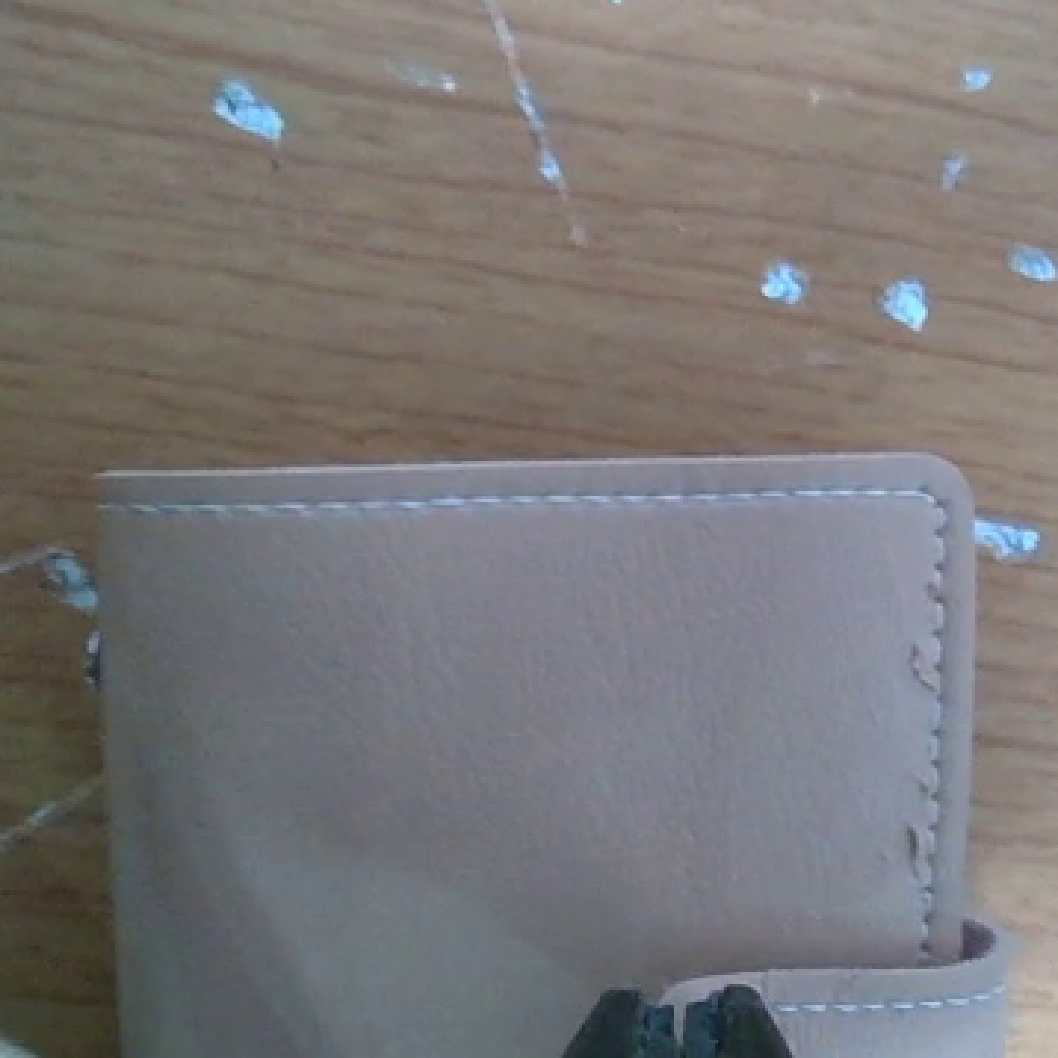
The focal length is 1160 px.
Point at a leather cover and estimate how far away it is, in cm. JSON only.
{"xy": [486, 746], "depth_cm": 10.1}
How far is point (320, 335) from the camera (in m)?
0.11
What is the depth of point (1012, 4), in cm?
11.1
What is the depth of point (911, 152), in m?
0.11
